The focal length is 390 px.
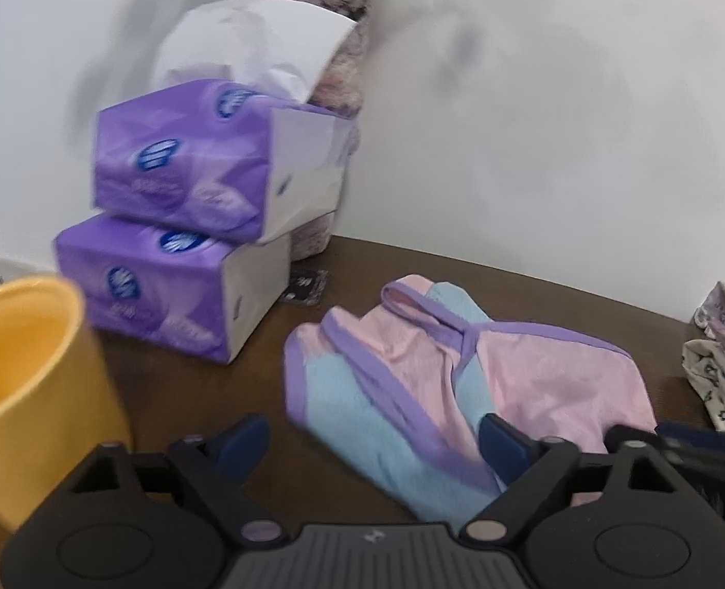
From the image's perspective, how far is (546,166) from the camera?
344mm

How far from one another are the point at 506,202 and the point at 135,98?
1.129ft

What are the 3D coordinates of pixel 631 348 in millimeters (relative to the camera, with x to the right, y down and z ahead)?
(248, 45, 288)

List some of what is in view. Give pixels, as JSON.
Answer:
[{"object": "yellow cup", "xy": [21, 378]}]

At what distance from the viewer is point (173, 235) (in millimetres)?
186

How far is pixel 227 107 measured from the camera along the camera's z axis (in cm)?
16.5

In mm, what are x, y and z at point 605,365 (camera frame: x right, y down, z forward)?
(179, 49, 237)

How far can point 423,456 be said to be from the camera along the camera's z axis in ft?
0.535

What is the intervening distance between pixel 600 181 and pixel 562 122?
7.6cm

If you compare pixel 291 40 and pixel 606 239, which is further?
pixel 606 239

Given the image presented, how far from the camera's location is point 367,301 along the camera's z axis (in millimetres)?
291

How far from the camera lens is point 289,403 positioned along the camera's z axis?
0.616 ft

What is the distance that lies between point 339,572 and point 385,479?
12.1cm

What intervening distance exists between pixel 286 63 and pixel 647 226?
1.315 ft

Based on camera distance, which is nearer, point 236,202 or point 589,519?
point 589,519

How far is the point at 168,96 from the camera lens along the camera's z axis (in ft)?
0.588

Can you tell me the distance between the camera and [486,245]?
39.7cm

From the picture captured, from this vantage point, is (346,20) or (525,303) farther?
(525,303)
